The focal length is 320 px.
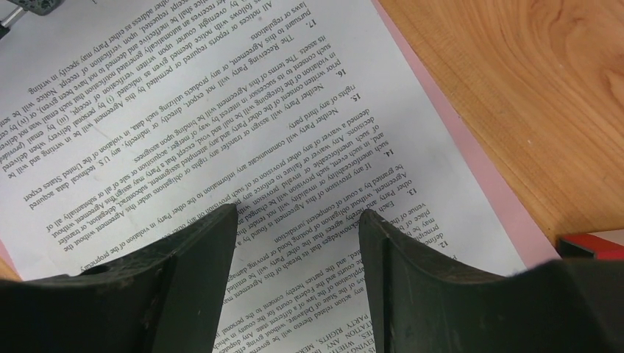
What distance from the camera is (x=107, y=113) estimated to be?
15.0cm

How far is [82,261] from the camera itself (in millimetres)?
158

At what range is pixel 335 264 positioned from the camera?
0.154m

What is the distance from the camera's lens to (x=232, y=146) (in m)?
0.150

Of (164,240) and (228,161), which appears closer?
(164,240)

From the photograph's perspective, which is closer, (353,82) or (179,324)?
(179,324)

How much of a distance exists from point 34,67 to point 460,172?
0.682 ft

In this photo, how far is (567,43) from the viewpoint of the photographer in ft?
0.461

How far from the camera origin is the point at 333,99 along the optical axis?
146 mm

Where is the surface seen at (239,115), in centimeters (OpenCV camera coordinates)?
(-3.3, -2.8, 14.8)

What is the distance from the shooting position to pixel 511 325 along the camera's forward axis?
0.133 ft

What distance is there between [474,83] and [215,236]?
131mm

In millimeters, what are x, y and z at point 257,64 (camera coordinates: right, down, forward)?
(-23, -51, 146)

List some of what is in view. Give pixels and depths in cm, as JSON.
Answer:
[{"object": "printed page", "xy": [243, 110], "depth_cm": 14.8}]

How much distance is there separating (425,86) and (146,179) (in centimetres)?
13.9

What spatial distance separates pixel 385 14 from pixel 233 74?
0.244ft

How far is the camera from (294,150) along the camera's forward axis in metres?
0.149
